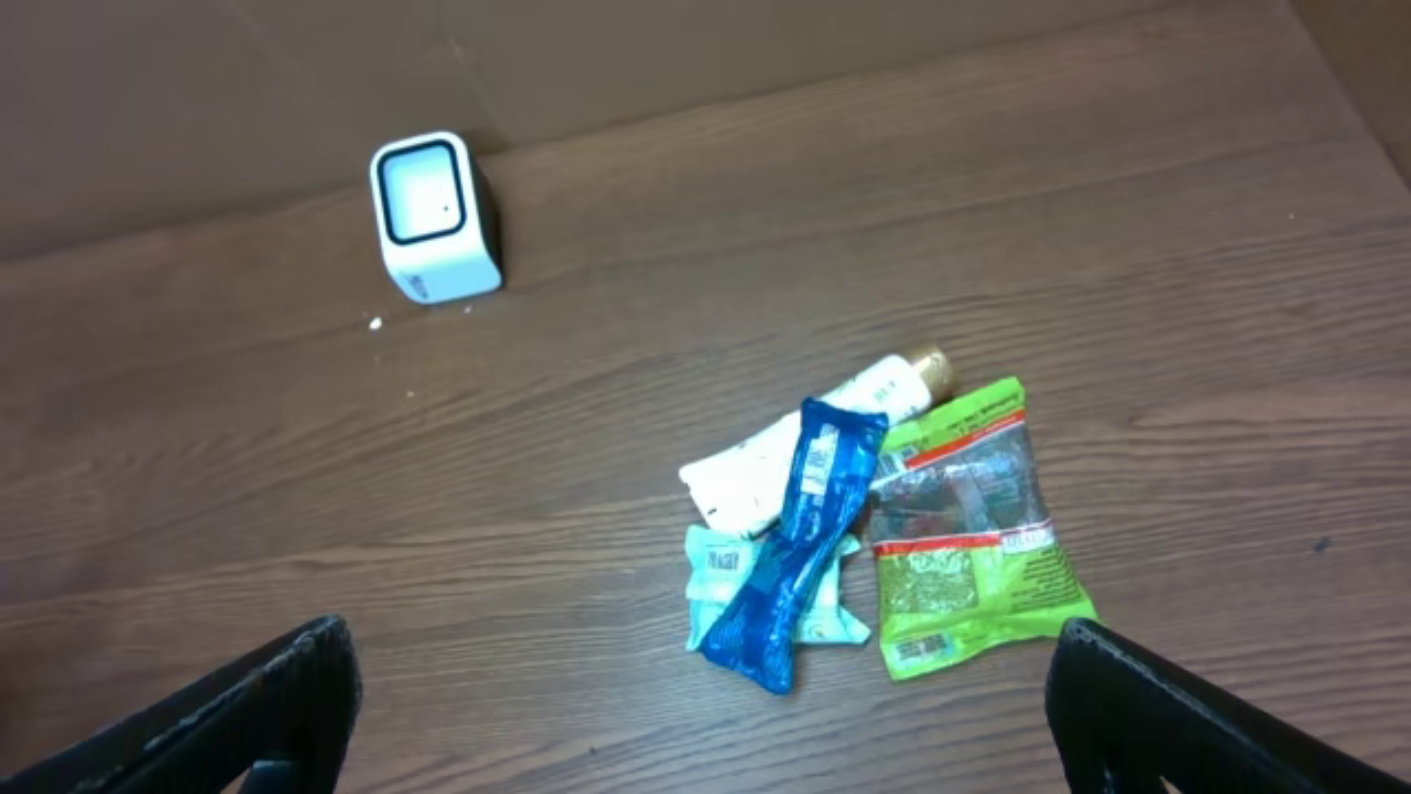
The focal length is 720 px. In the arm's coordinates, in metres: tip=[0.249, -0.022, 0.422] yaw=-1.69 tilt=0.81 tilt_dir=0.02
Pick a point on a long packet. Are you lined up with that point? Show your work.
Long packet: at (799, 541)
Going straight down, the gripper lands at: (788, 668)
Error right in the image ≈ 0.010 m
Error up in the image ≈ 0.079 m
Image right, in the arm's axes = (cos(yaw), sin(yaw)) = (cos(-1.69), sin(-1.69)) = (-0.119, -0.993)
Image up, in the arm's axes = (-sin(yaw), cos(yaw)) = (0.993, -0.119)
Move = error right × image right + error up × image up = 0.010 × (-0.119, -0.993) + 0.079 × (0.993, -0.119) = (0.077, -0.019) m
New position = tip + move = (0.249, -0.022) + (0.077, -0.019) = (0.326, -0.041) m
Distance to move = √(0.077² + (-0.019)²) = 0.079 m
Lined up (within 0.02 m)? 0.079 ≥ 0.02, so no
